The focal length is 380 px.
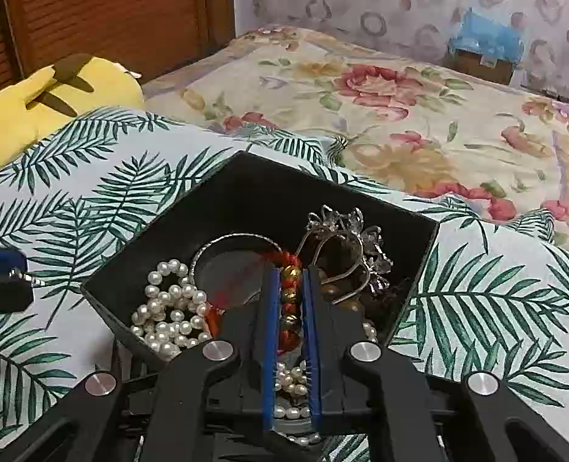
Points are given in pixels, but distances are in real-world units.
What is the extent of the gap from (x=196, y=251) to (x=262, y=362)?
0.152 meters

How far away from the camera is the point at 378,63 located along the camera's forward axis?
45.61 inches

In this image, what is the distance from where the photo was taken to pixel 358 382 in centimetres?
7.8

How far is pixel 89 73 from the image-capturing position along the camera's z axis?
2.019 ft

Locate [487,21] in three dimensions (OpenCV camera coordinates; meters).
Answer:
(1.021, -1.017, 1.465)

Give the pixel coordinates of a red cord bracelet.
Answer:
[290, 293]

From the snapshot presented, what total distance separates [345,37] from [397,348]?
2.078 metres

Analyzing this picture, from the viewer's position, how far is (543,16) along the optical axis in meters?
1.297

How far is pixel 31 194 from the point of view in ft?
0.959

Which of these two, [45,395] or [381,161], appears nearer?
[45,395]

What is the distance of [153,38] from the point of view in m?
1.024

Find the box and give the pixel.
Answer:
(146, 256)

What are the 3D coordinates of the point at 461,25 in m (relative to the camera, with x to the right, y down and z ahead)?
(0.913, -1.027, 1.561)

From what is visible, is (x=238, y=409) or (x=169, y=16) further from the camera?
(x=169, y=16)

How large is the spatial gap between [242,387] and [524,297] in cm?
20.7

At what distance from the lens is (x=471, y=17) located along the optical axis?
4.938 ft

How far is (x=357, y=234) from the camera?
0.198 meters

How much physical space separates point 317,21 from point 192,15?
1043 mm

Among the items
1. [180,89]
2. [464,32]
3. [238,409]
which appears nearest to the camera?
[238,409]
